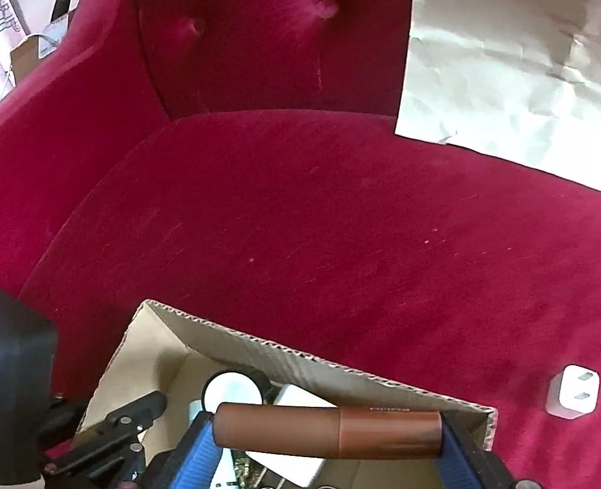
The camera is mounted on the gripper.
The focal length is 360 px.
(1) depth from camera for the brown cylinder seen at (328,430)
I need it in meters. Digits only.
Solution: 0.092
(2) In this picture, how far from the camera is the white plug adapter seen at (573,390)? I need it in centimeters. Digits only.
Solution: 15.8
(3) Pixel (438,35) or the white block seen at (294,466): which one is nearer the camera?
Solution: white block seen at (294,466)
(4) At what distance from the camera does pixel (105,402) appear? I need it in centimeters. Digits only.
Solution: 18.1
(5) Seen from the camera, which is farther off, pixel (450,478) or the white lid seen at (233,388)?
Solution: white lid seen at (233,388)
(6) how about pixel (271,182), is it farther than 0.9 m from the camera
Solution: No.
